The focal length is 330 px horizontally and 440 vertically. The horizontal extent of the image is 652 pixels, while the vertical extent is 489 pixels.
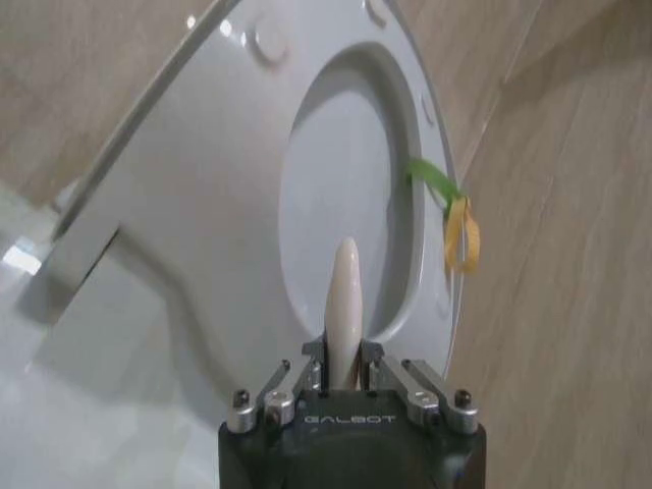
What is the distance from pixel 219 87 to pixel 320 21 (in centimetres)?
14.3

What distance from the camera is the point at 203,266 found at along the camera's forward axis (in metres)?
0.27

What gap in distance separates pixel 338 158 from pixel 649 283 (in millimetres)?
589

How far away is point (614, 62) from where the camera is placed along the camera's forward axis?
84.4 centimetres

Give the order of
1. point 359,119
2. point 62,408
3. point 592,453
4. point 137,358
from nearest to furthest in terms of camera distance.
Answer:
1. point 62,408
2. point 137,358
3. point 359,119
4. point 592,453

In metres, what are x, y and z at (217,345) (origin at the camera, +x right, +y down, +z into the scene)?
(-0.096, 0.063, 0.289)

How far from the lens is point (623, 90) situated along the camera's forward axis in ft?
2.58

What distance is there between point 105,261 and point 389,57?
0.38m

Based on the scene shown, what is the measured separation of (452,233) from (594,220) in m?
0.47

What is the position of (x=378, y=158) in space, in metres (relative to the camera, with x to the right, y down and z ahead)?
(0.073, -0.098, 0.472)

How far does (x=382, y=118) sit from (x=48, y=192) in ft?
1.65

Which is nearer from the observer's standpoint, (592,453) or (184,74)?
(184,74)

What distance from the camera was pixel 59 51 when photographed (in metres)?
0.50

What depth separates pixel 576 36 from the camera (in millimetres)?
981

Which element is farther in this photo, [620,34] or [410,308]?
[620,34]

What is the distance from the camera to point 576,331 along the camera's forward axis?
0.62 meters

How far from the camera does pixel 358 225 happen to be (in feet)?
1.44

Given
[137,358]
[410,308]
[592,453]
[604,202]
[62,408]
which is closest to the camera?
[62,408]

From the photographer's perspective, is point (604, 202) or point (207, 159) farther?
point (604, 202)

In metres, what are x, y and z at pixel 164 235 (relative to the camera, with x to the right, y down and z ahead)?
(-0.126, -0.008, 0.256)

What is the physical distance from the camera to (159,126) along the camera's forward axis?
0.24 m

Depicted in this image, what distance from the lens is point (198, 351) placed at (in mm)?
288

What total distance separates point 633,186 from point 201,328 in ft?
2.78
